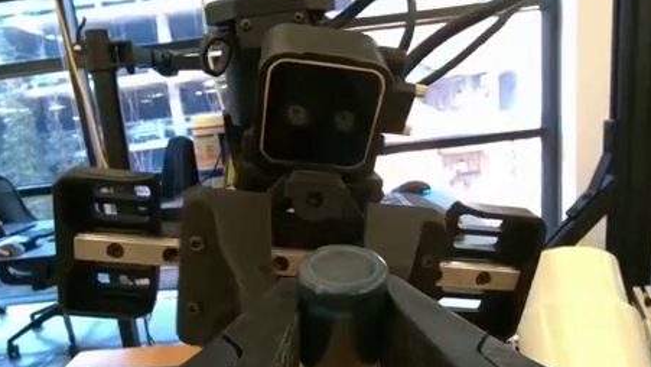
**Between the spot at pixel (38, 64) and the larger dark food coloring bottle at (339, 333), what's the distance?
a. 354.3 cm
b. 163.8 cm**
a. 354.3 cm

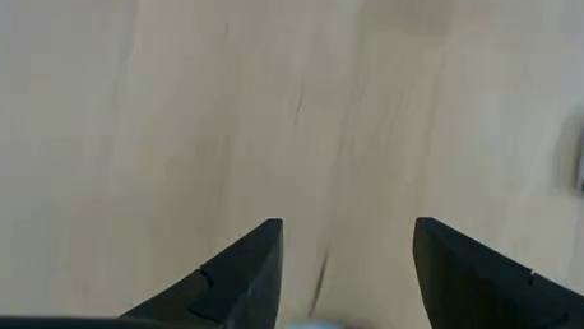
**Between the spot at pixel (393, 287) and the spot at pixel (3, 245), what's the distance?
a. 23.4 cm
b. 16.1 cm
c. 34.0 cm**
b. 16.1 cm

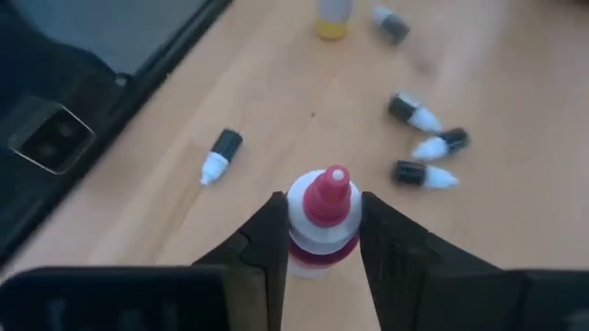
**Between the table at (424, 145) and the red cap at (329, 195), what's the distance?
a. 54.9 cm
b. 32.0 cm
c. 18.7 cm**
c. 18.7 cm

